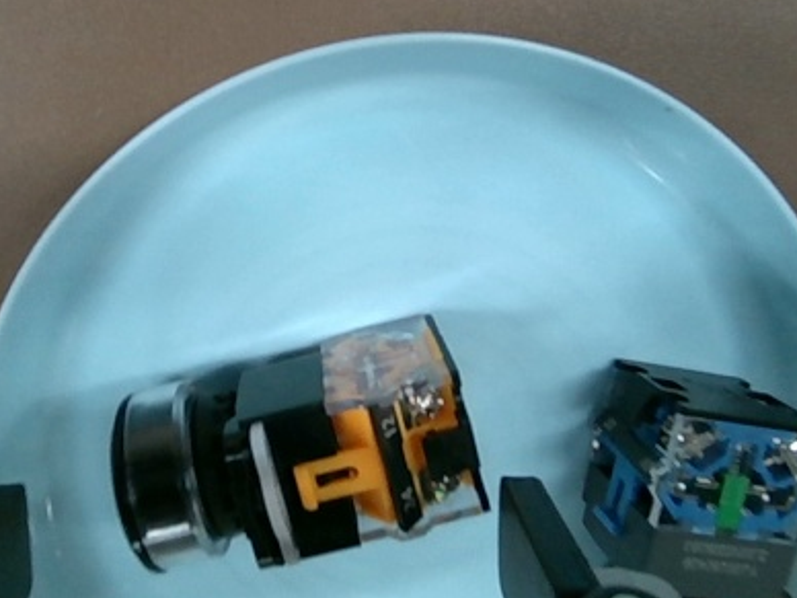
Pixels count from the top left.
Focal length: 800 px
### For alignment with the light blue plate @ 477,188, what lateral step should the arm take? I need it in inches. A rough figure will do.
right: 2in

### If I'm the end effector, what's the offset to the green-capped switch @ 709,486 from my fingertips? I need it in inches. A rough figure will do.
right: 3in; up: 0in; back: 0in

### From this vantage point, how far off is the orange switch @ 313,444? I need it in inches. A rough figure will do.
6in

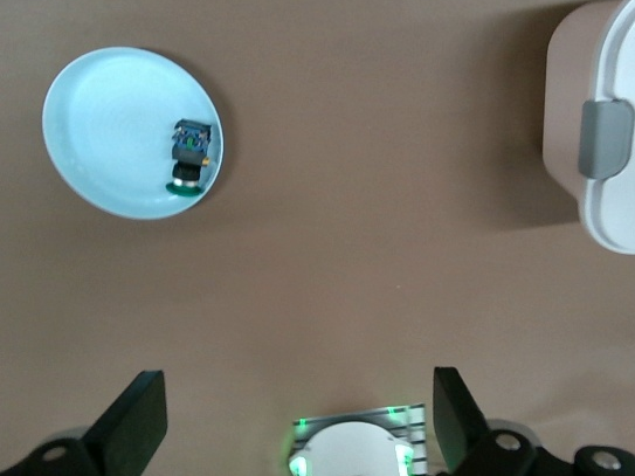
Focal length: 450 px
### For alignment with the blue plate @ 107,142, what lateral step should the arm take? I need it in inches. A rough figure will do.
left: 9in

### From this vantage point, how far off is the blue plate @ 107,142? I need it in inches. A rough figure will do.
19in

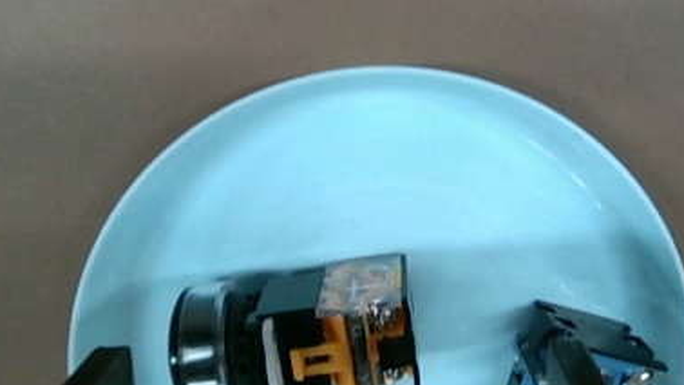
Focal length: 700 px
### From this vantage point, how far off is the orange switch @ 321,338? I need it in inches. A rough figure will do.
7in

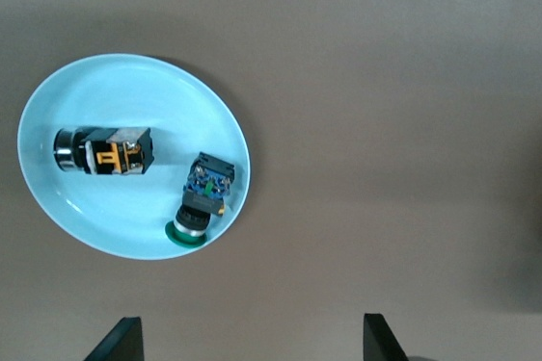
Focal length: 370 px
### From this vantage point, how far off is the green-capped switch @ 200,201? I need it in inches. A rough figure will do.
12in

